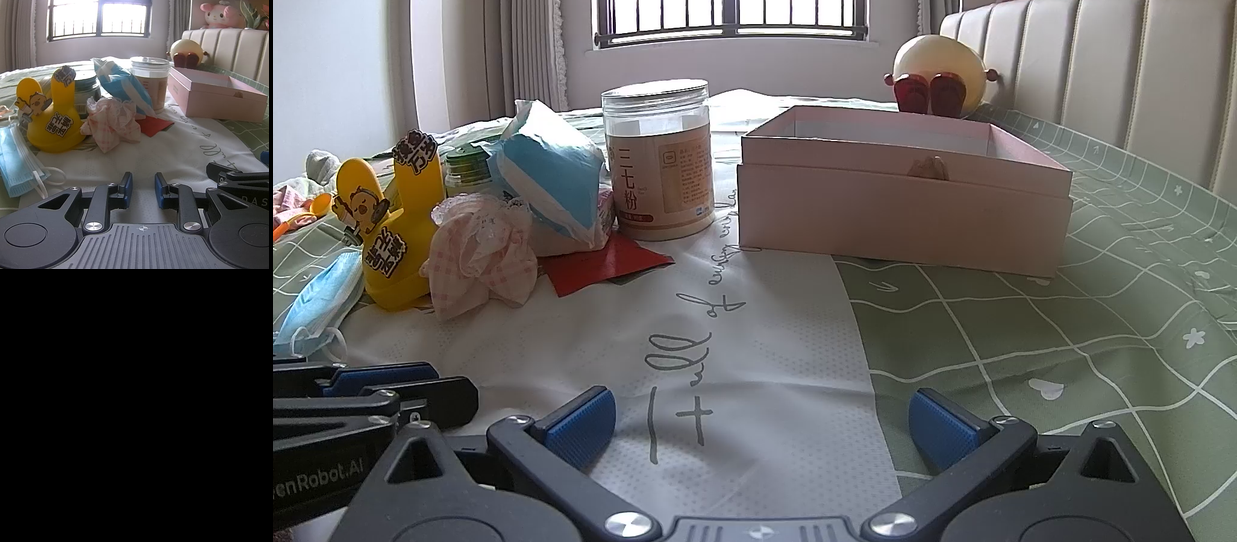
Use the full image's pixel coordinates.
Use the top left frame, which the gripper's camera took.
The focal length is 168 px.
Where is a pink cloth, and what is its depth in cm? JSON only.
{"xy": [112, 121], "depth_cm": 19.2}
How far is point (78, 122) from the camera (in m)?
0.194
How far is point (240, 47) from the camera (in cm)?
68.2
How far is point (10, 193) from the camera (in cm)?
10.6
